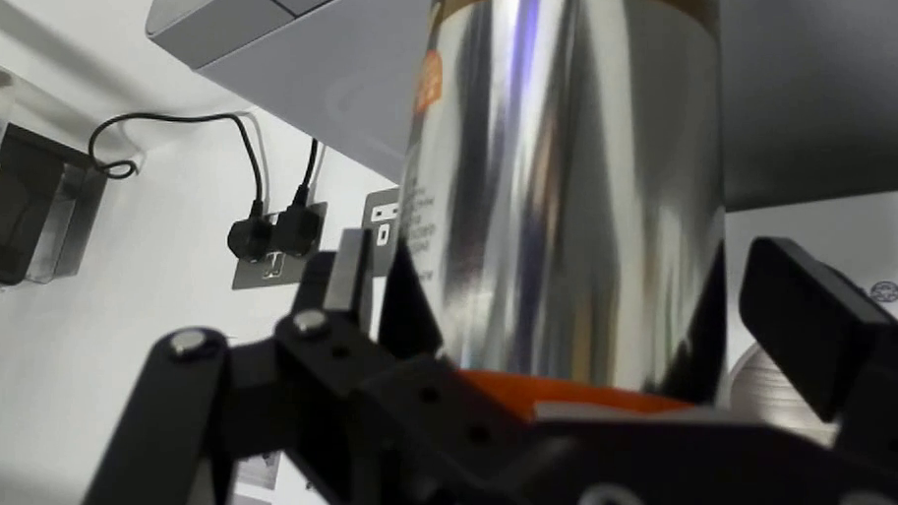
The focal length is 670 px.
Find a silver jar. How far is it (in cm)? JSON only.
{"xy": [577, 123], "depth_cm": 13.6}
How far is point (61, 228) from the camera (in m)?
1.13
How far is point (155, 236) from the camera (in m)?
0.98
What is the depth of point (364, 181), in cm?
68.7
